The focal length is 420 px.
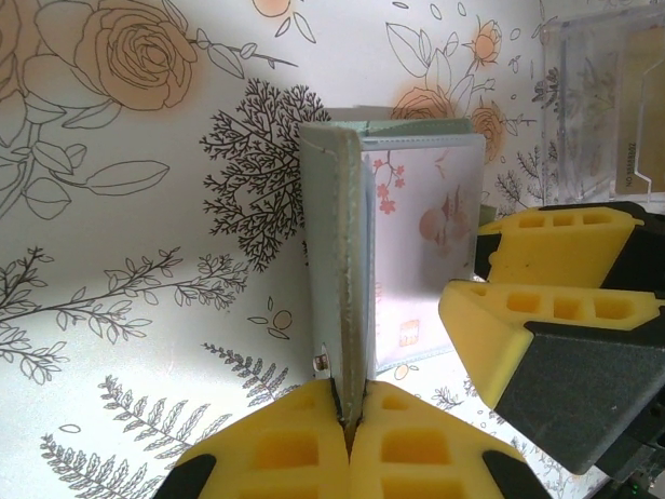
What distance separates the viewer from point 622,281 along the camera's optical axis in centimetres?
15.9

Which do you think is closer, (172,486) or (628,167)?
(172,486)

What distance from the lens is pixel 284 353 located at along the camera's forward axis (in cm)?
15.2

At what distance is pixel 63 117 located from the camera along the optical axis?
0.328 feet

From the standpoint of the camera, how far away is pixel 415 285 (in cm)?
16.7

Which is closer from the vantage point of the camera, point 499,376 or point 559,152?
point 499,376

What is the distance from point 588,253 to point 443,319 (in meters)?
0.064

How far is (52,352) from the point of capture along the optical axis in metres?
0.109

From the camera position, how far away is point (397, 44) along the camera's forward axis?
0.153 meters

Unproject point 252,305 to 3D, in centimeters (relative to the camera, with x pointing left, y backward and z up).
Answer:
(2.7, -14.0, -1.8)

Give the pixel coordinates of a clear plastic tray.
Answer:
(607, 110)

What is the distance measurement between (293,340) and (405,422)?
8.7 cm

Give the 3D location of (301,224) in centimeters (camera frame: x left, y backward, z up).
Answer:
(1.1, -14.6, 0.9)

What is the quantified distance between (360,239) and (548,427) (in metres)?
0.098

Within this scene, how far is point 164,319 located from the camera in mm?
124

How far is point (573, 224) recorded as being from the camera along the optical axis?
166mm

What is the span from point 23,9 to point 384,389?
112mm

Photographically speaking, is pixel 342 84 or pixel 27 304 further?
pixel 342 84
